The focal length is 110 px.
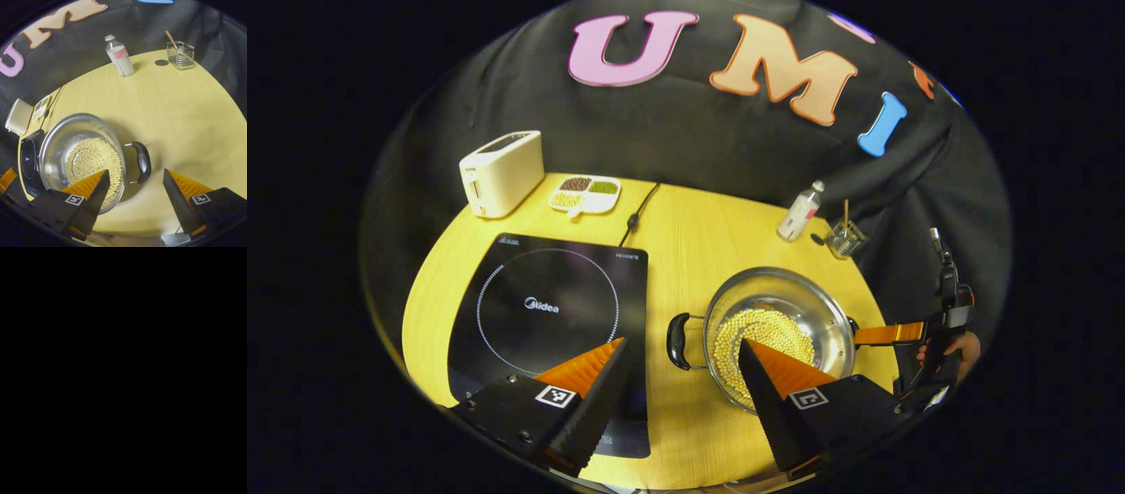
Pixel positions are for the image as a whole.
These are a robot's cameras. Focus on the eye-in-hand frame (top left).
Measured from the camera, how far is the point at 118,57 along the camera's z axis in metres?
0.28

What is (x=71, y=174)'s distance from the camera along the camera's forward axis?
0.27 m

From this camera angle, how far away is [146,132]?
0.834ft

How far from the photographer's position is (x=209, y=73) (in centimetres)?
25.3

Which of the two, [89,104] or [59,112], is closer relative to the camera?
[89,104]

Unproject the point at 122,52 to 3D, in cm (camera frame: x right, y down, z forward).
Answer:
(-1.0, -24.4, 27.0)

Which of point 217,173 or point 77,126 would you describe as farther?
point 77,126

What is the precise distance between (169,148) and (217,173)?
0.14 metres

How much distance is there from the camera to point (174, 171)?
0.19 meters

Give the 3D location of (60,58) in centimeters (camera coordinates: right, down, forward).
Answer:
(-30.6, -33.7, 35.9)

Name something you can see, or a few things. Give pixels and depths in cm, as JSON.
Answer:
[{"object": "table", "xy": [178, 113], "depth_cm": 24.4}]

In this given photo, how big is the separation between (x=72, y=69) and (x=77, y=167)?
0.49 m

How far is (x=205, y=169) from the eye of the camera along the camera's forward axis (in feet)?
0.55

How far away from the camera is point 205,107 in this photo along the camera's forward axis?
0.22m

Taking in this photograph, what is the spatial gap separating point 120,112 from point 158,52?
378 mm

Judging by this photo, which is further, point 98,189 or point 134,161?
point 134,161

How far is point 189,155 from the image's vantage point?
0.638 feet

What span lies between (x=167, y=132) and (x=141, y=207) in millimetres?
213
